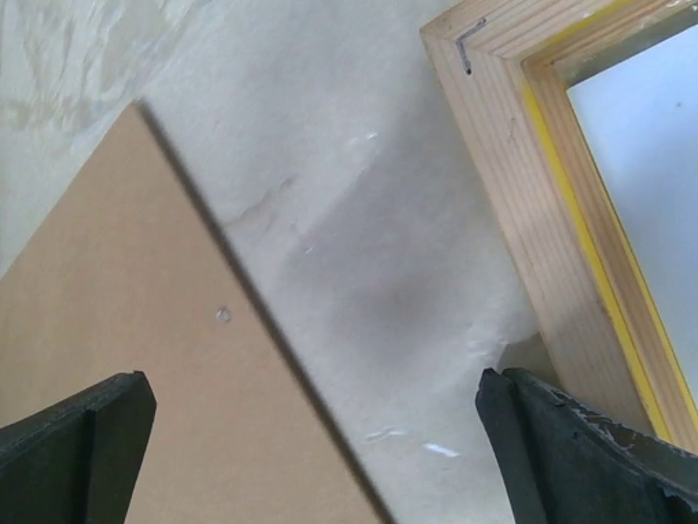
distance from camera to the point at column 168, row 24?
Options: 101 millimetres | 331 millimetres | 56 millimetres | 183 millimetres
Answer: 183 millimetres
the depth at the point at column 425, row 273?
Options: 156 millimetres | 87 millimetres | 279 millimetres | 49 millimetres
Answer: 156 millimetres
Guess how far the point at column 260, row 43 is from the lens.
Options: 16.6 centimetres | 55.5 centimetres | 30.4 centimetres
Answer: 16.6 centimetres
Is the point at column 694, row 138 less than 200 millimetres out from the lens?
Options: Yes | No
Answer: Yes
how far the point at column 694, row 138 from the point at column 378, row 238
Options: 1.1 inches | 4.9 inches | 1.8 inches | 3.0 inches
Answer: 3.0 inches
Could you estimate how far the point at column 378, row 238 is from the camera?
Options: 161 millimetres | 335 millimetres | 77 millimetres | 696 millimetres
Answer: 161 millimetres
